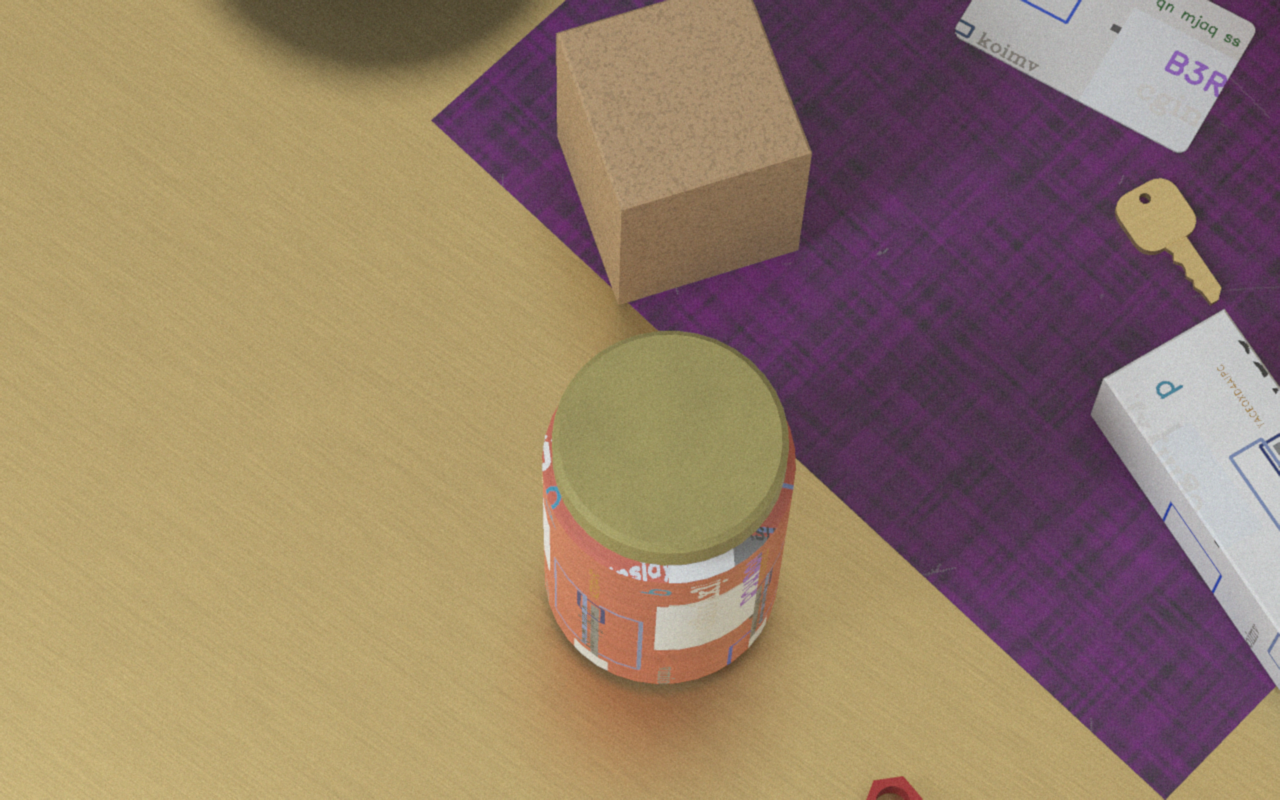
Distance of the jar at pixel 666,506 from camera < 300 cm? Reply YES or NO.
YES
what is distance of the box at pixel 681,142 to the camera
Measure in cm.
116.5 cm.
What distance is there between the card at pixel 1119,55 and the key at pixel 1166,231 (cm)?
About 6.5 cm.
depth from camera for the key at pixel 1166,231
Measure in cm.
The depth is 123.8 cm.
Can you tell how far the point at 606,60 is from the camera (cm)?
The depth is 117.5 cm.
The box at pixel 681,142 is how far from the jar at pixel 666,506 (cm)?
Around 14.2 cm.
